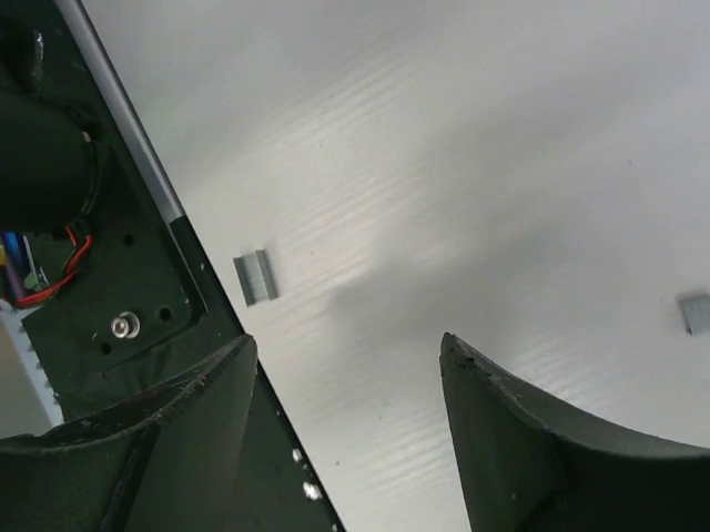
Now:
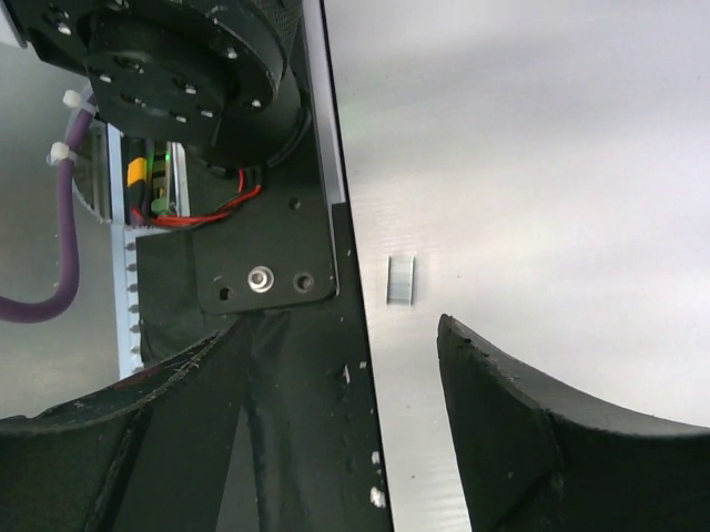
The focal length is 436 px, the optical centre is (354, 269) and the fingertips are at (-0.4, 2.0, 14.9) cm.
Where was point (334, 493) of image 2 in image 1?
[273, 497]
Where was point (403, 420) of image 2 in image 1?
[310, 412]
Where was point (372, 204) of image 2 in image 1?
[204, 208]
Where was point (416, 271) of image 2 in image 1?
[267, 262]
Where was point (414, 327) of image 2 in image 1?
[288, 320]
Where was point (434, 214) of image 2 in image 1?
[265, 194]
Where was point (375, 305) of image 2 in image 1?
[240, 310]
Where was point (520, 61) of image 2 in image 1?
out of view
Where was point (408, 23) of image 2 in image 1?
out of view
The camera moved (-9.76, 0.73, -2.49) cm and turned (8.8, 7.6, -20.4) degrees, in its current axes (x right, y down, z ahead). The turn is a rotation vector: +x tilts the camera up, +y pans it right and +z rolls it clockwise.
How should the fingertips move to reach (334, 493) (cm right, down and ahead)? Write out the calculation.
Match in image 1: (273, 497)
Lens distortion: small
Without the rotation = (273, 497) rotated by (-8.8, -7.6, 20.4) degrees = (101, 541)
Shift in x = 101 − 334 = -233 px
Pixels from centre = 101 − 354 = -253 px
Depth = (focal length × move right − pixels from centre × move ahead) ÷ shift = (436 × (-9.76) − (-253) × (-2.49)) ÷ (-233) = (-4255.36 − 629.97) ÷ (-233) = -4885.33 ÷ (-233) = 21.0 cm
Right of the camera = (x − centre x) × depth ÷ focal length = (334 − 354) × 21.0 ÷ 436 = -1.0 cm
Down from the camera = (y − centre y) × depth ÷ focal length = (493 − 269) × 21.0 ÷ 436 = 10.8 cm
From the fingertips = (right, down, depth) − fingertips = (-1.0, 10.8, 21.0) − (-0.4, 2.0, 14.9) = (-0.6, 8.8, 6.1) cm
Is that point where the fingertips would close? no
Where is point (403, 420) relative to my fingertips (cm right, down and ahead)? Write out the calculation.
Match in image 1: (310, 412)
Lens distortion: small
Without the rotation = (310, 412) rotated by (-8.8, -7.6, 20.4) degrees = (182, 457)
Shift in x = 182 − 403 = -221 px
Pixels from centre = 182 − 354 = -172 px
Depth = (focal length × move right − pixels from centre × move ahead) ÷ shift = (436 × (-9.76) − (-172) × (-2.49)) ÷ (-221) = (-4255.36 − 428.28) ÷ (-221) = -4683.64 ÷ (-221) = 21.2 cm
Right of the camera = (x − centre x) × depth ÷ focal length = (403 − 354) × 21.2 ÷ 436 = 2.4 cm
Down from the camera = (y − centre y) × depth ÷ focal length = (420 − 269) × 21.2 ÷ 436 = 7.3 cm
From the fingertips = (right, down, depth) − fingertips = (2.4, 7.3, 21.2) − (-0.4, 2.0, 14.9) = (2.8, 5.3, 6.3) cm
Is that point where the fingertips would close? no
